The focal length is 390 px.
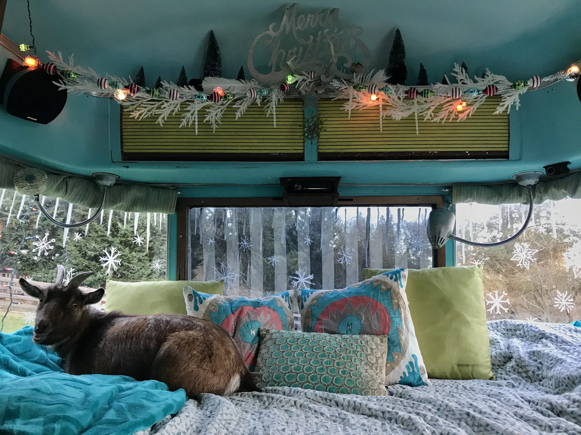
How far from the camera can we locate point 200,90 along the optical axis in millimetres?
1931

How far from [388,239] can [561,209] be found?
111 cm

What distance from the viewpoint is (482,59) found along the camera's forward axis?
2002 mm

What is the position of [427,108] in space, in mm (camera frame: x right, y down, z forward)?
(721, -577, 2029)

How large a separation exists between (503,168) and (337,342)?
1.39 meters

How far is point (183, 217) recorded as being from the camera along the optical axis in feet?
8.55

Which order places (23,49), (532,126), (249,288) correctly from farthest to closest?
(249,288) → (532,126) → (23,49)

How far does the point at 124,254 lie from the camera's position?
2557 mm

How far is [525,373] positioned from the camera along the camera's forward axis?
1710mm

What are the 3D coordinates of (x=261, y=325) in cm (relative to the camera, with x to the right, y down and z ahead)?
(-13, 50, 179)

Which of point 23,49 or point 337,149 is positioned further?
point 337,149

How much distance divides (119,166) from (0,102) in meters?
0.59

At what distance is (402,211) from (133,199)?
5.82 feet

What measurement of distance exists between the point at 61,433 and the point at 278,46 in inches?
68.8

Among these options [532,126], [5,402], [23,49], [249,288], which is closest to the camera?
[5,402]

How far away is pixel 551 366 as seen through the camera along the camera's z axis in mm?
1586

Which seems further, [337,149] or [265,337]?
[337,149]

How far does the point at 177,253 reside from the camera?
2578mm

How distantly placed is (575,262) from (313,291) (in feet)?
5.70

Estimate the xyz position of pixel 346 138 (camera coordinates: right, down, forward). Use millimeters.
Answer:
(301, -425, 2072)

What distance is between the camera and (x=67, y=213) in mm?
2391

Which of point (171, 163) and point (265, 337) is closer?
point (265, 337)

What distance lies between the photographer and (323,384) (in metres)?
1.48
